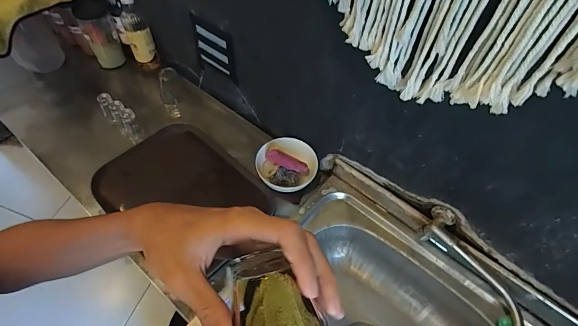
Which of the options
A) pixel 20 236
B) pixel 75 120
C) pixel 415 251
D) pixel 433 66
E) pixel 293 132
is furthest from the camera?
pixel 75 120

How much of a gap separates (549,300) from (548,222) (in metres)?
0.198

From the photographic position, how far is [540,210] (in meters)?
0.530

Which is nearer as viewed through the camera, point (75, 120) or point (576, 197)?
point (576, 197)

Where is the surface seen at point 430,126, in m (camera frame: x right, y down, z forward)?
(0.243, -0.062, 0.577)

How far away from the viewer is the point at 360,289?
0.827m

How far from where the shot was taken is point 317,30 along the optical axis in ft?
2.244

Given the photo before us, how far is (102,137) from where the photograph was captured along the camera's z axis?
3.257ft

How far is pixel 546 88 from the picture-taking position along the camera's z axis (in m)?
0.372

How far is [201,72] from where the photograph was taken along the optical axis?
99.9 cm

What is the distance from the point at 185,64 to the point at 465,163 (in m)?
0.864

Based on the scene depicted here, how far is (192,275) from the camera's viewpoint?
0.751 feet

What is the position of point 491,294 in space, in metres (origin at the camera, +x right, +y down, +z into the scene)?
(0.412, 0.267, 0.685)

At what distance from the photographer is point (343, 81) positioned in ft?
2.380

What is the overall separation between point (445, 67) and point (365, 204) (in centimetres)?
44.2

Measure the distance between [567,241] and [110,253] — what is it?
642 mm

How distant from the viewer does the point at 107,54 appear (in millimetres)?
1046

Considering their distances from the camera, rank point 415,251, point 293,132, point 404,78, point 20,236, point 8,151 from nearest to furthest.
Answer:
point 20,236 → point 404,78 → point 415,251 → point 293,132 → point 8,151

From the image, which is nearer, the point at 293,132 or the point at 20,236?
the point at 20,236

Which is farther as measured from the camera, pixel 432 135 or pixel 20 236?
pixel 432 135

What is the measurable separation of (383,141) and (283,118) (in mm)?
312

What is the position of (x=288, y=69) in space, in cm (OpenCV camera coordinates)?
(-0.1, -22.3, 80.4)

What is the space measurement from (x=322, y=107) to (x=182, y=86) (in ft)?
1.555
